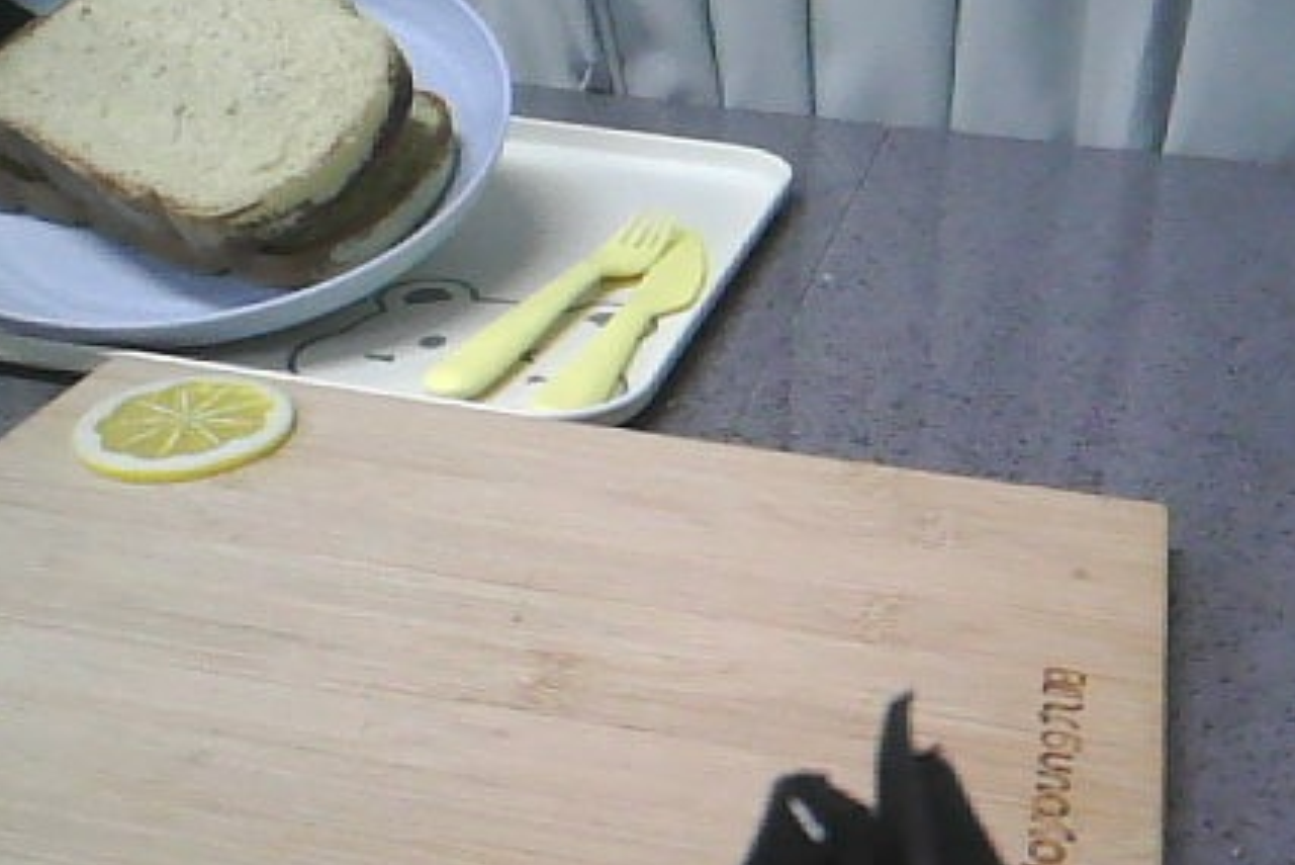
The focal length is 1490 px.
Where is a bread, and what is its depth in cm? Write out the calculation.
Location: (204, 110)
Edge pixels: (90, 223), (366, 16)
Apparent size = √((366 − 90)² + (223 − 16)²) = 345 px
Actual size ≈ 11.9 cm
Depth = focal length × actual size ÷ apparent size = 1490 × 11.9 ÷ 345 = 51.4 cm
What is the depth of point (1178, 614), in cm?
41.2
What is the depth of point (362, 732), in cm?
33.1
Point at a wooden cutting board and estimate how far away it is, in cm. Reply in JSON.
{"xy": [326, 778], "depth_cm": 32.0}
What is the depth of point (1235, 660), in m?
0.396
